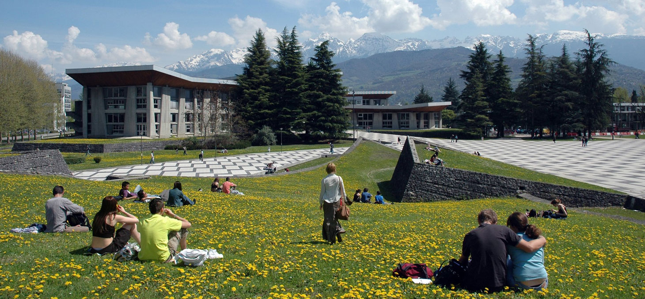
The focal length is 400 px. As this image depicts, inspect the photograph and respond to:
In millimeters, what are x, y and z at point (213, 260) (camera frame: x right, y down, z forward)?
(-1990, 2034, 7305)

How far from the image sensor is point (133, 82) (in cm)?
7106

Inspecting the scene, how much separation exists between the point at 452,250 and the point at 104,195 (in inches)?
504

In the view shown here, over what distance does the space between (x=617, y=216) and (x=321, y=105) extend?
1956 inches

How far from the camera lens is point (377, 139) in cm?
6688

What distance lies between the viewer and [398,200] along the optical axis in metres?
26.2

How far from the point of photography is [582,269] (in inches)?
324

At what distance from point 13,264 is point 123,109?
7368 centimetres

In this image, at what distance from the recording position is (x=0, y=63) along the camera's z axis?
7150 centimetres

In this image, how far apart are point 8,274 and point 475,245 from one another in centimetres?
697

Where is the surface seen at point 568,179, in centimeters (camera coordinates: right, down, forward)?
(1975, 244, 3206)

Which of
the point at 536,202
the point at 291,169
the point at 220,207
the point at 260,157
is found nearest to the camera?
the point at 220,207

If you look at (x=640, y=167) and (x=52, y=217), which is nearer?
(x=52, y=217)

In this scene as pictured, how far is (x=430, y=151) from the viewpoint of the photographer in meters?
45.2

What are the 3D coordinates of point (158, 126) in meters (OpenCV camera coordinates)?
(-30.30, -4.32, 73.81)

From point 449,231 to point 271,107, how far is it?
5785 cm

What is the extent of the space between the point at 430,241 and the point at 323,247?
316 centimetres

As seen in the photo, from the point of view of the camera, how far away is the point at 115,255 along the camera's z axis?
24.2ft

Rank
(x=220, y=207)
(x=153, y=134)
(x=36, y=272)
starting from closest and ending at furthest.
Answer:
1. (x=36, y=272)
2. (x=220, y=207)
3. (x=153, y=134)

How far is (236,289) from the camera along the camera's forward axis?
5820mm

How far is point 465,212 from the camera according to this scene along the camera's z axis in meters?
17.8

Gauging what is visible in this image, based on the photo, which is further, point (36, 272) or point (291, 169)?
point (291, 169)
